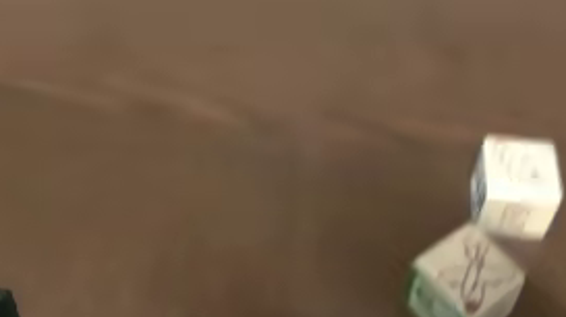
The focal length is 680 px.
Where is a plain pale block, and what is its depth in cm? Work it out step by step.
Pixel: (517, 185)
Edges: (516, 137), (516, 239)
Size in pixels = 239 - 137 = 102 px
Real size ≈ 4.3 cm
Distance from the camera = focal length * real size / size in pixels = 680 * 4.3 / 102 = 28.7 cm
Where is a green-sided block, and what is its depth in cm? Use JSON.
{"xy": [465, 289], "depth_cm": 23.8}
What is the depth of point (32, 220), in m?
0.286
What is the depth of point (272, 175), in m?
0.308
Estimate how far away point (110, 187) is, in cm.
29.9
